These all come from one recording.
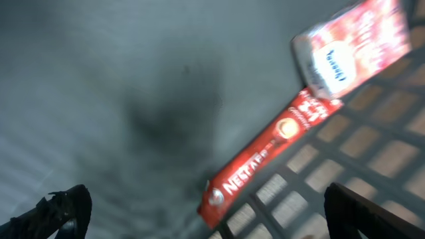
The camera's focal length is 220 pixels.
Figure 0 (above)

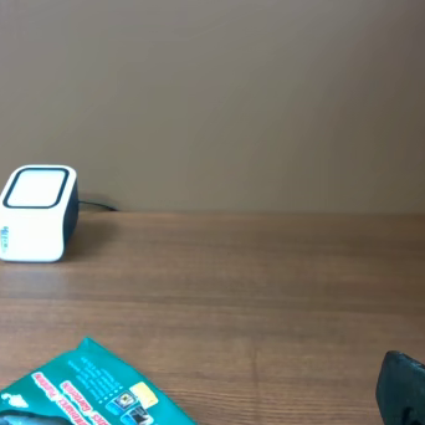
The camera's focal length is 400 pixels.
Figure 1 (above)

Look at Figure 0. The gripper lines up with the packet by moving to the right.
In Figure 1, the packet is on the left.
